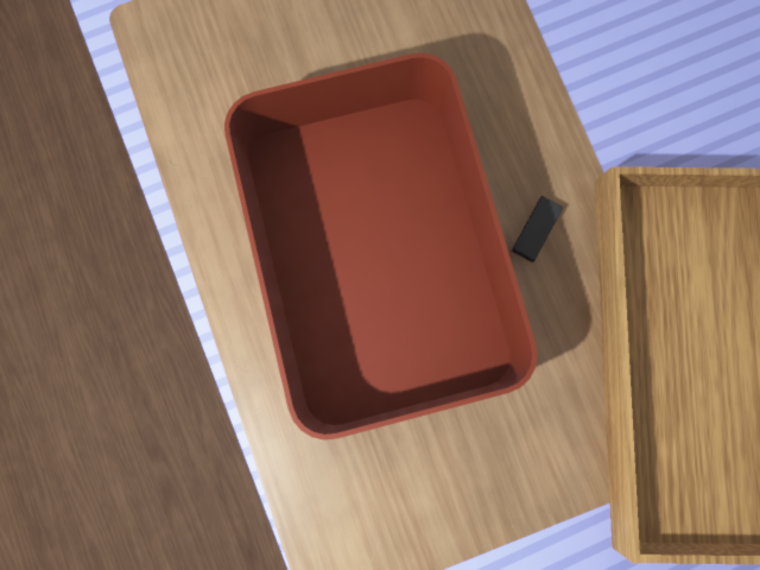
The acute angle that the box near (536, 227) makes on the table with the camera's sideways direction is 61°.
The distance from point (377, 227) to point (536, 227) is 5.8 inches.
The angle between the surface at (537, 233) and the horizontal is 0°.
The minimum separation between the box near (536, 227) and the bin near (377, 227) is 0.9 inches.
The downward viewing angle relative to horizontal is 81°.
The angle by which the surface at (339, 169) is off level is 0°.
